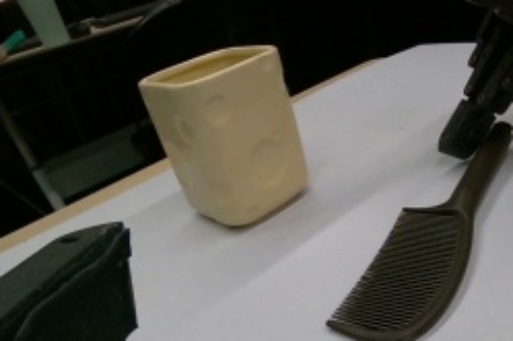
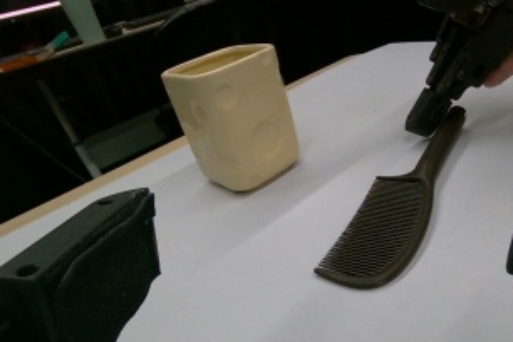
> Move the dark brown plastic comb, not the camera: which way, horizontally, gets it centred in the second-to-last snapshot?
Left
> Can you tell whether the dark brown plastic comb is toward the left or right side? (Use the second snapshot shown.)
Right
